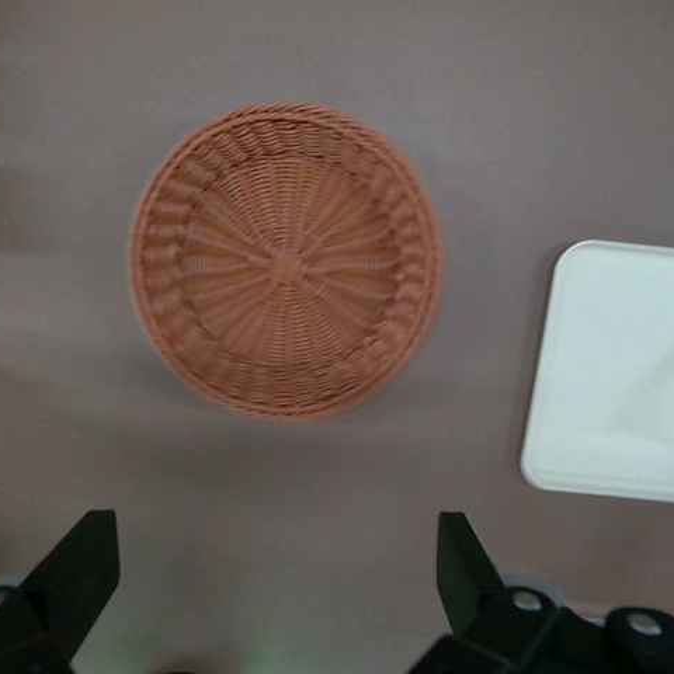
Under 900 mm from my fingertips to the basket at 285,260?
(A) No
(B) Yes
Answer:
B
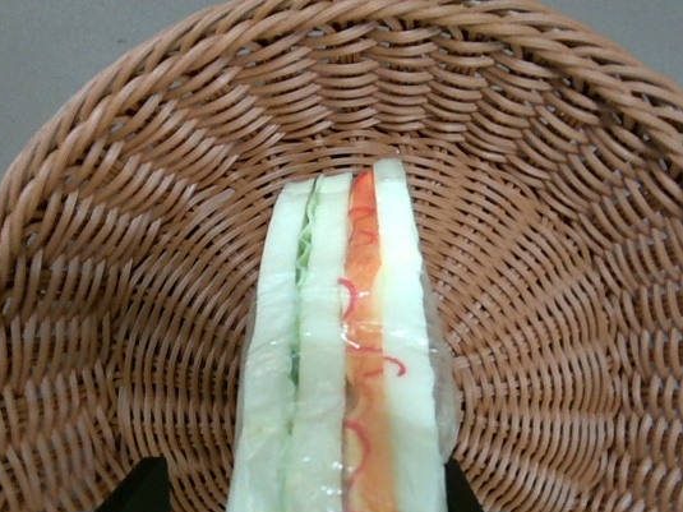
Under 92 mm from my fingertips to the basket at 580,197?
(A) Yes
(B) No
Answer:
B
